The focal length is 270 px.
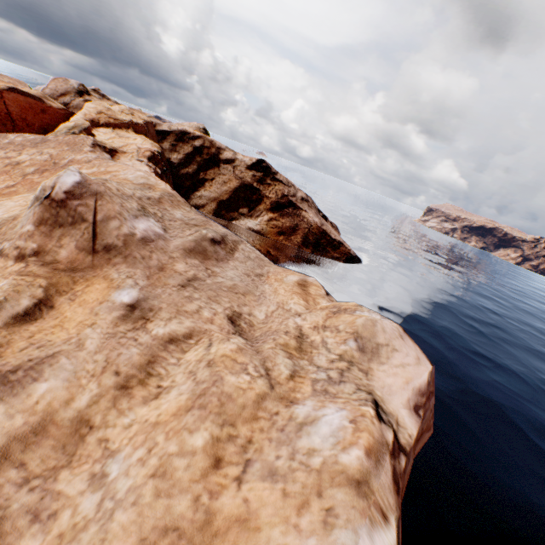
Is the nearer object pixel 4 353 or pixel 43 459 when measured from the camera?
pixel 43 459

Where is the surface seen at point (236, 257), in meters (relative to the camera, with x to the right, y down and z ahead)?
(-1.54, -0.64, 11.63)

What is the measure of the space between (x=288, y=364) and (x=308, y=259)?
30.6 metres

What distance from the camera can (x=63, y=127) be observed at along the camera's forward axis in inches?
971

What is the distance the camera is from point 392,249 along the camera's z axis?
63.8m

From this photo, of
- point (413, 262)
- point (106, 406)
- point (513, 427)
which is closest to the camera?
point (106, 406)

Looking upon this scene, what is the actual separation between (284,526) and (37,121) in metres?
36.0

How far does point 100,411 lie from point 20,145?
17.8 m

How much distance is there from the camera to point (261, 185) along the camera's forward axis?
40594 mm

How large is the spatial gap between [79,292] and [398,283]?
41559 mm

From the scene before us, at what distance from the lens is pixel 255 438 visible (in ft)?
18.0

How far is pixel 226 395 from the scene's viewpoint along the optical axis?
19.9 feet

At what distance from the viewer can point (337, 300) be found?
28672 millimetres

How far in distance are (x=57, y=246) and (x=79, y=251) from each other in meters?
0.76

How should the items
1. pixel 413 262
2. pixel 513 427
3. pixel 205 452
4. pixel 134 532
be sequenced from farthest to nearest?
pixel 413 262 > pixel 513 427 > pixel 205 452 > pixel 134 532

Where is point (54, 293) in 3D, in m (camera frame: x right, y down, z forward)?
(-6.45, 0.62, 8.08)

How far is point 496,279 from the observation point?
73.2m

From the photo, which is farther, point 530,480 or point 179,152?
point 179,152

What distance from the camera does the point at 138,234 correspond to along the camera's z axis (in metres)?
9.84

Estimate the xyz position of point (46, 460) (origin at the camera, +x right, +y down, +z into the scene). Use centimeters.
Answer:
(-437, 363, 526)

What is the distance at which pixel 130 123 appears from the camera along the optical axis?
32219mm

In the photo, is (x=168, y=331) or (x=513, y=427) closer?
(x=168, y=331)

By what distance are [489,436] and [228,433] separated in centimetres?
2086
